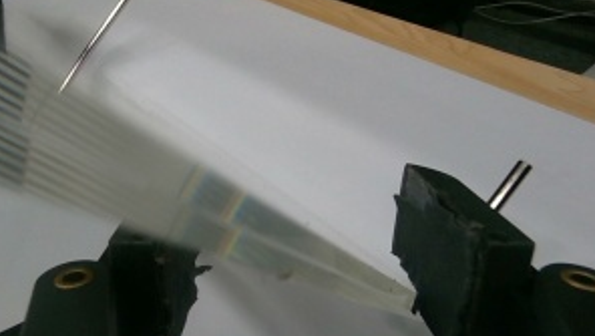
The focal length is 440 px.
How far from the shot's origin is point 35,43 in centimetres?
39.0

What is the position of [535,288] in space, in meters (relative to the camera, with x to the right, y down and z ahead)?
(0.036, 0.019, 0.070)

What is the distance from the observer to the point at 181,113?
295 millimetres

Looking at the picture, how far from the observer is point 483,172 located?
0.810 feet

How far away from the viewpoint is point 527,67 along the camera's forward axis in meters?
0.363

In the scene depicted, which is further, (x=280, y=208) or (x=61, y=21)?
(x=61, y=21)

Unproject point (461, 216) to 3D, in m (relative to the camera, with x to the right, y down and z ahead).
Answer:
(0.029, 0.009, 0.081)

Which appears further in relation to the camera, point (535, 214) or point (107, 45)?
point (107, 45)

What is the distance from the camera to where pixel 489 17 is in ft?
5.886

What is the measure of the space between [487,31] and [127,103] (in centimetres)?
169.1

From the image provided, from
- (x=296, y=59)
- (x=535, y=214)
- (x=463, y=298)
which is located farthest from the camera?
(x=296, y=59)

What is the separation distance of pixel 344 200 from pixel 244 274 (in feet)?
0.223

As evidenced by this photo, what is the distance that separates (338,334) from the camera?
0.177 m

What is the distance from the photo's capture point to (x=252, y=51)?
0.359 metres

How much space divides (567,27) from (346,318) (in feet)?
6.195

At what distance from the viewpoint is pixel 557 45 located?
160.9 cm

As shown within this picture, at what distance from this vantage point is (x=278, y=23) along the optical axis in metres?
0.396

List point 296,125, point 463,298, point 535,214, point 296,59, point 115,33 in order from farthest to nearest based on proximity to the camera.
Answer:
1. point 115,33
2. point 296,59
3. point 296,125
4. point 535,214
5. point 463,298

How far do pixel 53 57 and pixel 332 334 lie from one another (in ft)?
1.110

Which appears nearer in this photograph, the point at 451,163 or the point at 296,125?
the point at 451,163

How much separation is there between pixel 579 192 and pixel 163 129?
23.8 cm

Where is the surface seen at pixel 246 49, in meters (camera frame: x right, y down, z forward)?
(-0.043, -0.098, 0.361)

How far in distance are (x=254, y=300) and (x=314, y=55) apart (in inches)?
8.66
